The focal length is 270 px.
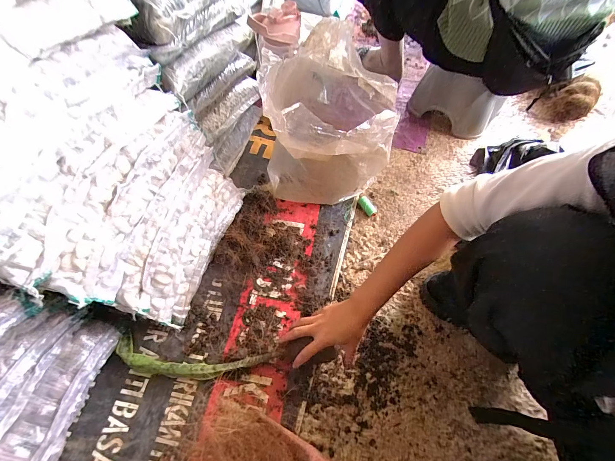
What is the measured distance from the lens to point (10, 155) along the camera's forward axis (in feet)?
0.898

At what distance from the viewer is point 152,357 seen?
519mm

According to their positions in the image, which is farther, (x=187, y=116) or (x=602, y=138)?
(x=602, y=138)

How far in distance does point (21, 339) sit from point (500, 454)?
75.6 centimetres

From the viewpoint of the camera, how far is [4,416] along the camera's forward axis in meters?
0.377

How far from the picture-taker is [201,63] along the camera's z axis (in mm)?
534

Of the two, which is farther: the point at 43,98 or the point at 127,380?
the point at 127,380

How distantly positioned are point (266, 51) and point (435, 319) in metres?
0.567

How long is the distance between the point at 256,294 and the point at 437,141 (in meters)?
0.652

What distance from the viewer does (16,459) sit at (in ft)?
1.274

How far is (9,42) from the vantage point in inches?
10.13

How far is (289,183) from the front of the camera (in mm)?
642

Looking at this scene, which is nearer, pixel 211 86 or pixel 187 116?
pixel 187 116

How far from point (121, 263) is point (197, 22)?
467mm

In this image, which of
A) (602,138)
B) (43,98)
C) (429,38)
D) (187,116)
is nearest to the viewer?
(43,98)

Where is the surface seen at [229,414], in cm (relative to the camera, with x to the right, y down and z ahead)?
(-13.4, 31.7, 47.3)

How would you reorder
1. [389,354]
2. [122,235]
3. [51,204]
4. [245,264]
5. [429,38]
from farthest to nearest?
[429,38], [245,264], [389,354], [122,235], [51,204]

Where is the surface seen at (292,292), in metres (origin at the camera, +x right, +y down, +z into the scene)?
(-0.032, 0.132, 0.580)

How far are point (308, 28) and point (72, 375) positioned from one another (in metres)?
1.071

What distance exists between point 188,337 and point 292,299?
0.705ft

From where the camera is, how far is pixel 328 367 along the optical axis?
51.4 cm

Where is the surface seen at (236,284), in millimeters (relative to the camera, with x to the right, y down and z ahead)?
(-150, 114, 582)

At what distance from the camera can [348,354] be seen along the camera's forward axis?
1.517 feet
